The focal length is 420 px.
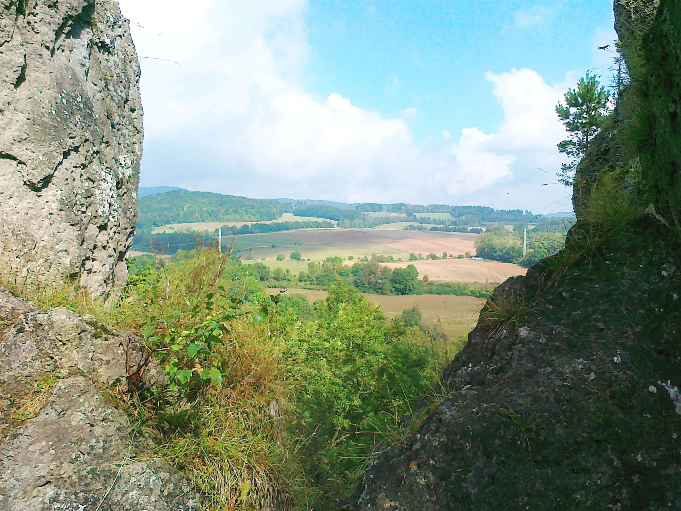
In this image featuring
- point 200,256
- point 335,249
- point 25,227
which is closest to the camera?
point 25,227

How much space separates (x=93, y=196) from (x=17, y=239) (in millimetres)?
1193

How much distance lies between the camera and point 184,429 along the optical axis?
141 inches

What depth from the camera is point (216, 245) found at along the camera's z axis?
7.15 meters

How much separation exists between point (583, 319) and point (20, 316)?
12.8ft

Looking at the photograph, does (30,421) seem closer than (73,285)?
Yes

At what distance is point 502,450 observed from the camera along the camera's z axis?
2180 mm

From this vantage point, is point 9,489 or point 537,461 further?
point 9,489

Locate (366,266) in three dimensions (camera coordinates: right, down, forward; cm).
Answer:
(134, 55, 2153)

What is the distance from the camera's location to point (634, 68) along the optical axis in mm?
3135

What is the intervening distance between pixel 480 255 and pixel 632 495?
49.3ft

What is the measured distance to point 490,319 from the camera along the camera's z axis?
297cm

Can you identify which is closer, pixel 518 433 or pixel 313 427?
pixel 518 433

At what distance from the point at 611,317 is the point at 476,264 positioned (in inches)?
199

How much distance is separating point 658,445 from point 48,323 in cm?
397

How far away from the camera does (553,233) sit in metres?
3.66

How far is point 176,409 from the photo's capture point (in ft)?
12.1

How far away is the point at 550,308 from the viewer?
8.74 feet

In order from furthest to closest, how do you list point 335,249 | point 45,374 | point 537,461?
point 335,249
point 45,374
point 537,461

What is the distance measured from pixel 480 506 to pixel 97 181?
533cm

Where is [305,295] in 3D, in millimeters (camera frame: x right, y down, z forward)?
(-1237, 1426, 15086)

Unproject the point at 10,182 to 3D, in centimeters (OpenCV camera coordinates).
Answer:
(-331, -73, 425)

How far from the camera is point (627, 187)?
3.50 metres
